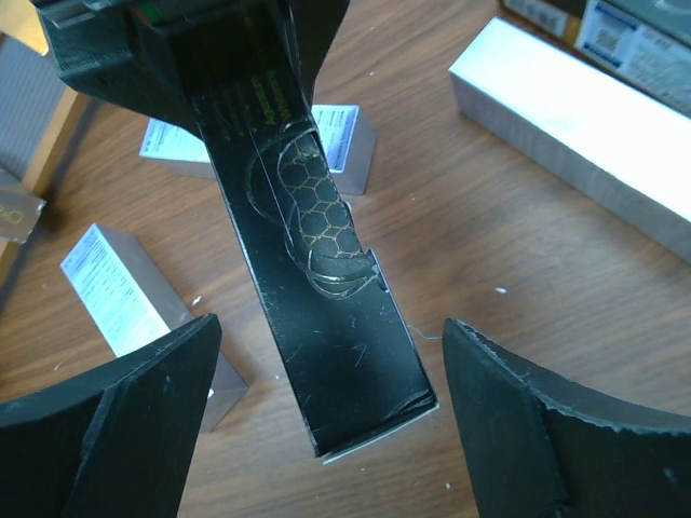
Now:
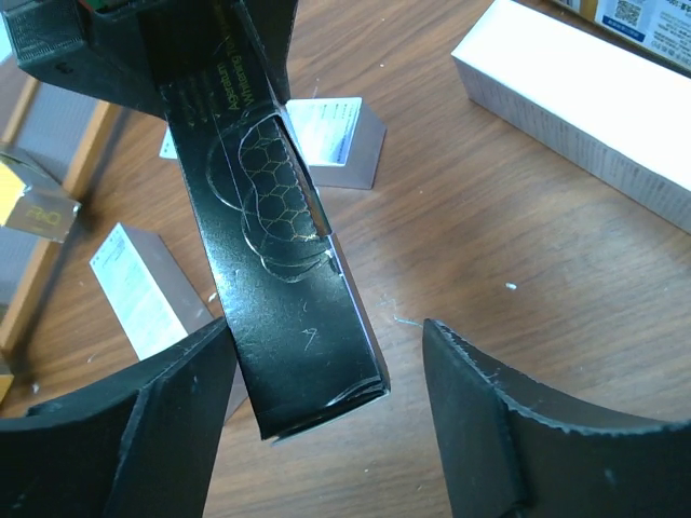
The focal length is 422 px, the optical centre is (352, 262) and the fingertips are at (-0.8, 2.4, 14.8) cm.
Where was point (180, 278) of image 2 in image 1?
[161, 281]
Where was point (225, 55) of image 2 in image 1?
[258, 68]
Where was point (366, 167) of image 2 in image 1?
[360, 174]
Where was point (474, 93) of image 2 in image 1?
[465, 106]
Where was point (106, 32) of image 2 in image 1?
[151, 45]
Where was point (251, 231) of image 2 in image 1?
[294, 247]
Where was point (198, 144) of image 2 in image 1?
[234, 158]
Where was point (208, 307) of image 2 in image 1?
[192, 310]
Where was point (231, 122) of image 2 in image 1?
[268, 137]
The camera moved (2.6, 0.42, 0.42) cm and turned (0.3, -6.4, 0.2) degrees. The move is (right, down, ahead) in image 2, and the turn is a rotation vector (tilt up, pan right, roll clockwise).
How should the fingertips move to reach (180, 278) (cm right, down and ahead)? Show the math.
Match in image 1: (161, 281)
Lens distortion: small
With the camera's turn undone = (161, 281) rotated by (-0.3, 6.4, -0.2) degrees = (215, 283)
Parallax in x = 215 − 180 = 35 px
Pixels from centre = 215 − 352 = -137 px
Depth = (focal length × move right − pixels from centre × move ahead) / parallax = (422 × 2.6 − (-137) × 0.42) / 35 = (1097.2 − (-57.54)) / 35 = 1154.74 / 35 = 33.0 cm
Right of the camera = (x − centre x) × depth / focal length = (180 − 352) × 33.0 / 422 = -13.5 cm
Down from the camera = (y − centre y) × depth / focal length = (278 − 262) × 33.0 / 422 = 1.3 cm
Offset = (right, down, depth) − fingertips = (-13.5, 1.3, 33.0) − (-0.8, 2.4, 14.8) = (-12.7, -1.1, 18.2) cm
Would the fingertips close on that exact spot? no
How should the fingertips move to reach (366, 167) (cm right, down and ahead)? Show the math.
Match in image 1: (360, 174)
Lens distortion: small
With the camera's turn undone = (360, 174) rotated by (-0.3, 6.4, -0.2) degrees = (407, 175)
Parallax in x = 407 − 366 = 41 px
Pixels from centre = 407 − 352 = 55 px
Depth = (focal length × move right − pixels from centre × move ahead) / parallax = (422 × 2.6 − 55 × 0.42) / 41 = (1097.2 − 23.1) / 41 = 1074.1 / 41 = 26.2 cm
Right of the camera = (x − centre x) × depth / focal length = (366 − 352) × 26.2 / 422 = 0.9 cm
Down from the camera = (y − centre y) × depth / focal length = (167 − 262) × 26.2 / 422 = -5.9 cm
Offset = (right, down, depth) − fingertips = (0.9, -5.9, 26.2) − (-0.8, 2.4, 14.8) = (1.7, -8.3, 11.4) cm
Would the fingertips close on that exact spot? no
